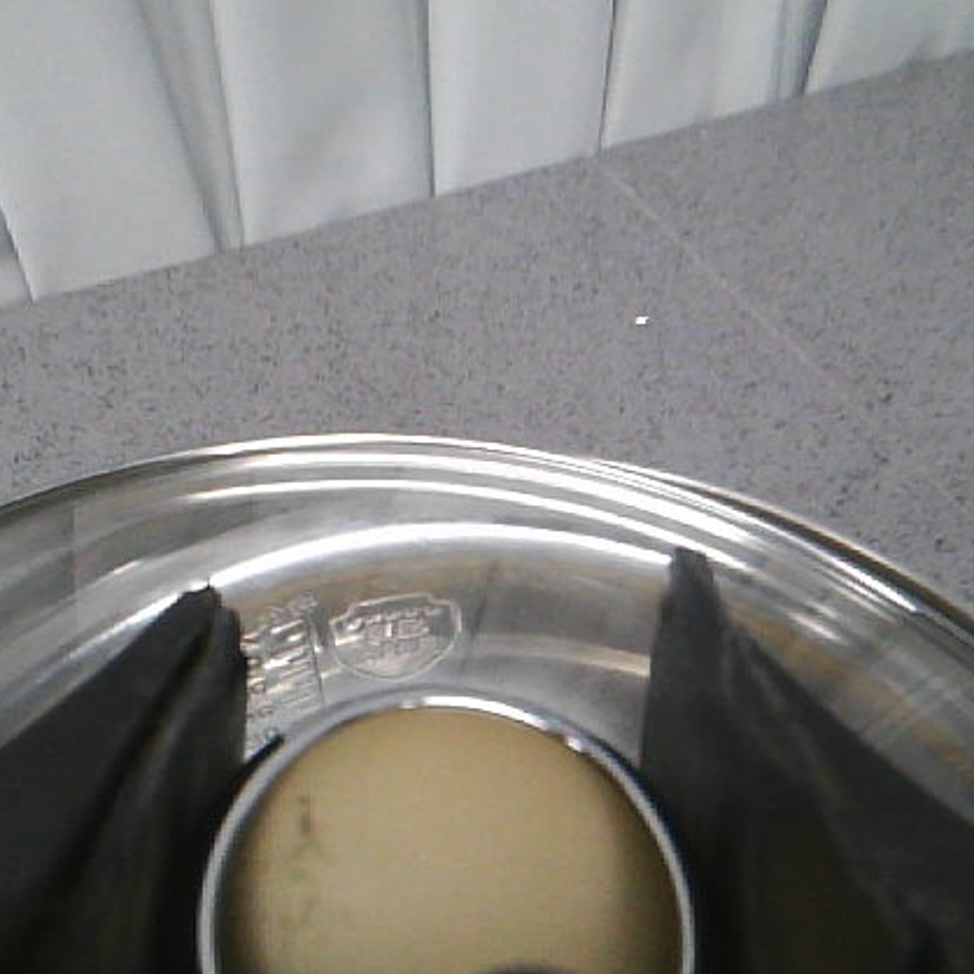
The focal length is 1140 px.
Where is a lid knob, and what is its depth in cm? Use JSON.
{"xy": [450, 900], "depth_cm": 9.3}
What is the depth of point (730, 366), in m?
0.46
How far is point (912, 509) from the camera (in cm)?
40.0
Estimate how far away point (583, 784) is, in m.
0.10
